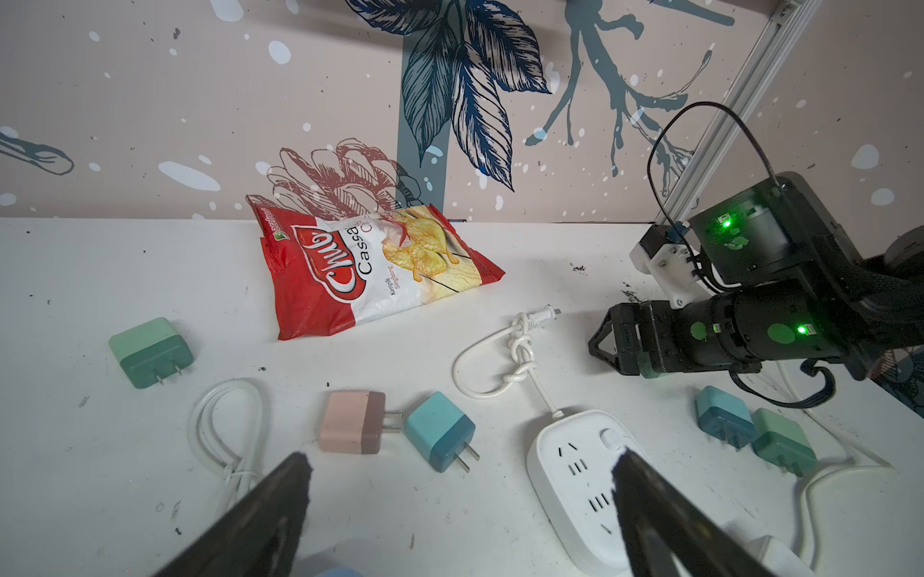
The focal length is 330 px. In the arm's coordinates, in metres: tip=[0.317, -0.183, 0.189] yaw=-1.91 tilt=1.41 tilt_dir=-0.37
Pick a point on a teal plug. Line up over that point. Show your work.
Teal plug: at (438, 427)
Where the gripper would land: below the picture
Gap right in the picture ≈ 0.014 m
Gap up in the picture ≈ 0.102 m
Picture right, in the arm's axes = (cos(yaw), sin(yaw)) = (cos(-1.91), sin(-1.91)) = (-0.333, -0.943)
Picture up, in the arm's axes = (-sin(yaw), cos(yaw)) = (0.943, -0.333)
Move = gap right × picture right + gap up × picture up = 0.014 × (-0.333, -0.943) + 0.102 × (0.943, -0.333) = (0.092, -0.047) m
Target = tip + move = (0.317, -0.183) + (0.092, -0.047) = (0.409, -0.230) m
Length of the move = √(0.092² + (-0.047)²) = 0.103 m
Lined up already (within 0.02 m)? 0.103 ≥ 0.02, so no
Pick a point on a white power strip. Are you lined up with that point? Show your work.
White power strip: at (579, 447)
Where the gripper would land: below the picture
Gap right in the picture ≈ 0.132 m
Gap up in the picture ≈ 0.095 m
Picture right, in the arm's axes = (cos(yaw), sin(yaw)) = (cos(-1.91), sin(-1.91)) = (-0.333, -0.943)
Picture up, in the arm's axes = (-sin(yaw), cos(yaw)) = (0.943, -0.333)
Move = gap right × picture right + gap up × picture up = 0.132 × (-0.333, -0.943) + 0.095 × (0.943, -0.333) = (0.046, -0.156) m
Target = tip + move = (0.317, -0.183) + (0.046, -0.156) = (0.363, -0.339) m
Length of the move = √(0.046² + (-0.156)²) = 0.163 m
Lined up (within 0.02 m)? 0.163 ≥ 0.02, so no
